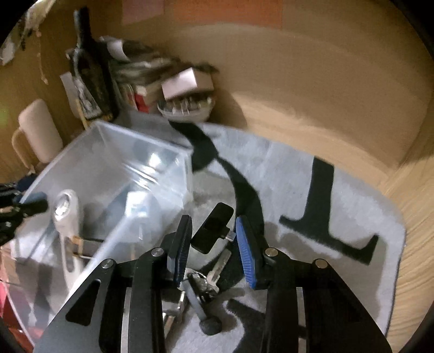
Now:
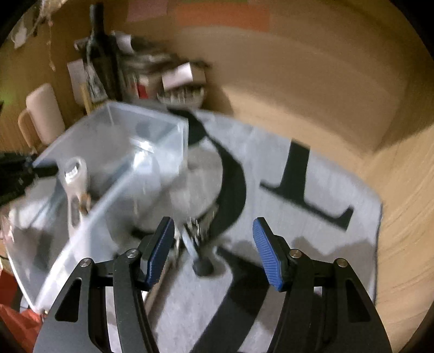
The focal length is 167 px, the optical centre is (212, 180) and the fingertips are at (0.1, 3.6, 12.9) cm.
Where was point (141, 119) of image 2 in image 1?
[134, 142]
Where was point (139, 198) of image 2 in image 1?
[137, 242]
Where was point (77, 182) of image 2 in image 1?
[68, 219]
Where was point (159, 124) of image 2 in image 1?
[155, 149]
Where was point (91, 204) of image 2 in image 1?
[83, 249]
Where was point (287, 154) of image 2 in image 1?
[310, 176]
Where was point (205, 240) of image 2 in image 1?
[214, 293]
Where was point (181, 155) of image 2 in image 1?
[185, 188]
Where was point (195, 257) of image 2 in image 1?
[202, 315]
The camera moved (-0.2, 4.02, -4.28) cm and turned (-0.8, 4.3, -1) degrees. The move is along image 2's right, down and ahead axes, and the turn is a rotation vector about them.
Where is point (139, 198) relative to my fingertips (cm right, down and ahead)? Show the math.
Match in image 1: (137, 242)
Lens distortion: too large to triangulate
Estimated depth ≈ 17.1 cm
Right of the camera ≈ -8.1 cm
Down from the camera ≈ 2.1 cm
Offset = (right, down, depth) − fingertips = (-8.1, 2.1, 17.1) − (0.1, 3.6, 12.9) = (-8.2, -1.5, 4.2) cm
Between the fingers? no
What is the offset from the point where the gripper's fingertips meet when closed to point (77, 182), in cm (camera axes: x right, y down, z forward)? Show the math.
Match in image 1: (68, 219)
Lens distortion: too large to triangulate
Estimated depth ≈ 16.6 cm
Right of the camera ≈ -17.6 cm
Down from the camera ≈ 0.3 cm
Offset = (right, down, depth) − fingertips = (-17.6, 0.3, 16.6) − (0.1, 3.6, 12.9) = (-17.7, -3.3, 3.7) cm
Between the fingers? no
